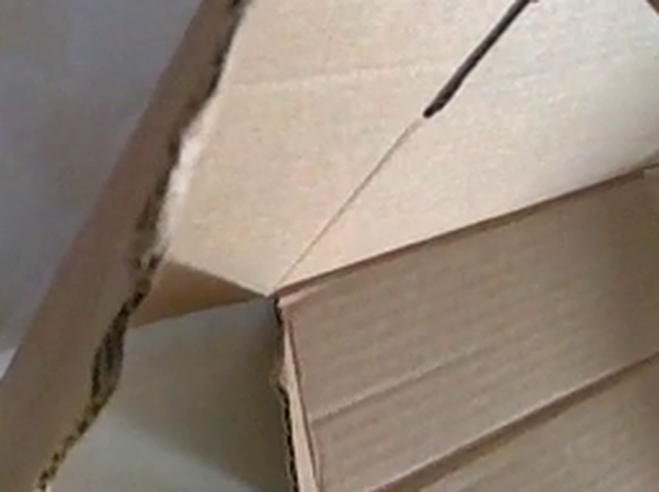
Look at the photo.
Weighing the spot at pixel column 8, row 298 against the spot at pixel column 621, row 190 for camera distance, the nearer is the spot at pixel column 8, row 298.
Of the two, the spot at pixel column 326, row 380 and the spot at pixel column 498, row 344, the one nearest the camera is the spot at pixel column 326, row 380.
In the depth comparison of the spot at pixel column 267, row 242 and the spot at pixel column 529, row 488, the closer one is the spot at pixel column 267, row 242.
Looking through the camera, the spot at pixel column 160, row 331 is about 0.189 m away.
